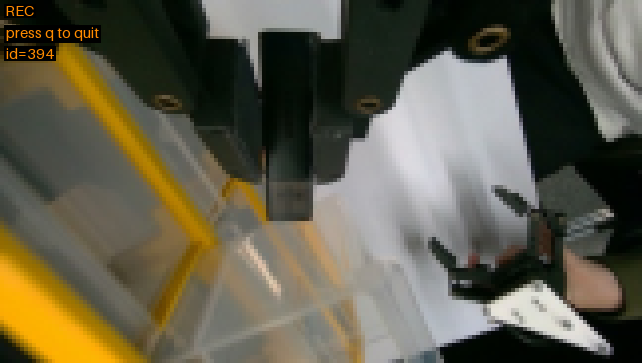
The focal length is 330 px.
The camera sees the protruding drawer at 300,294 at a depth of twelve centimetres.
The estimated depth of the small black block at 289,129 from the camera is nine centimetres.
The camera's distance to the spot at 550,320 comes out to twenty-nine centimetres.
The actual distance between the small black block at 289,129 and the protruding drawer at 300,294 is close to six centimetres.
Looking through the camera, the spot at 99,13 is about five centimetres away.
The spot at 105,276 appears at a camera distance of eleven centimetres.
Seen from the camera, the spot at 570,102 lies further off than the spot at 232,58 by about thirty-six centimetres.
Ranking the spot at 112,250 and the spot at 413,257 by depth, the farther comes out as the spot at 413,257.
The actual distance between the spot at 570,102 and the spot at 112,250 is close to fifty-two centimetres.
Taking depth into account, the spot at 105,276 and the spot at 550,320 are thirty-four centimetres apart.
